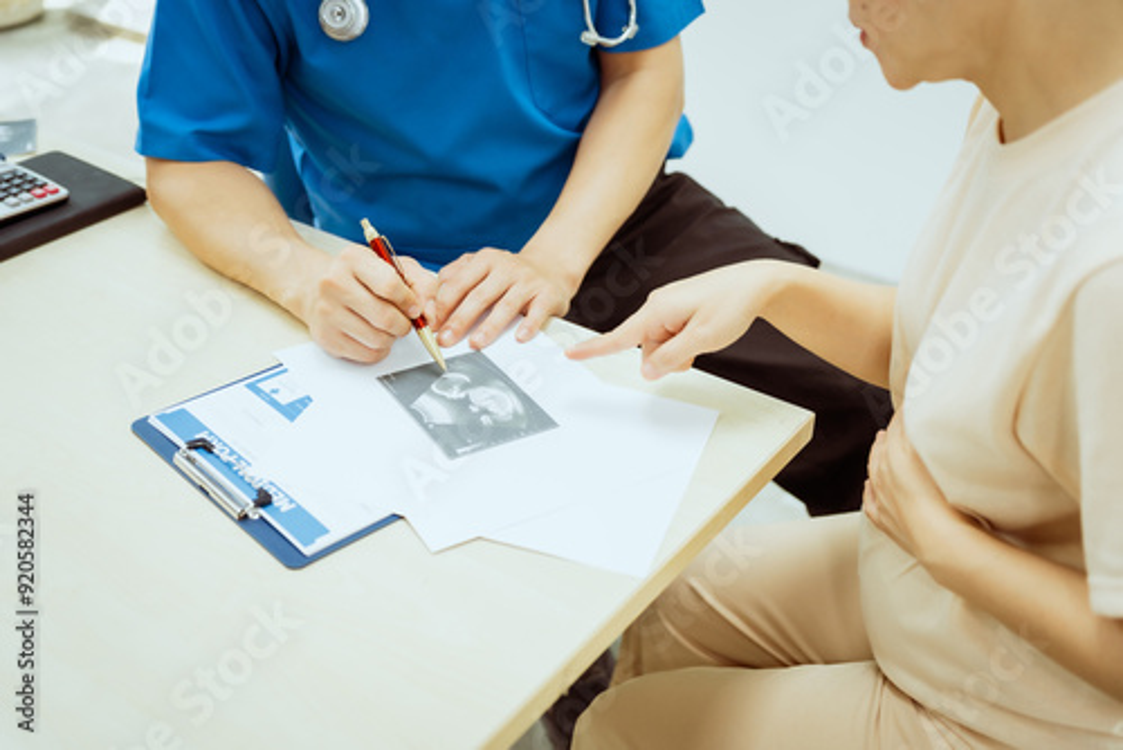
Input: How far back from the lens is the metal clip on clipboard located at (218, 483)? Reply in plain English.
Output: In this image, the depth of the metal clip on clipboard located at (218, 483) is roughly 45.3 inches.
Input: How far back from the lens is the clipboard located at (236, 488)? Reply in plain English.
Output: In this image, the depth of the clipboard located at (236, 488) is roughly 45.1 inches.
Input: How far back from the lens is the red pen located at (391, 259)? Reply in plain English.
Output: In this image, the depth of the red pen located at (391, 259) is roughly 52.5 inches.
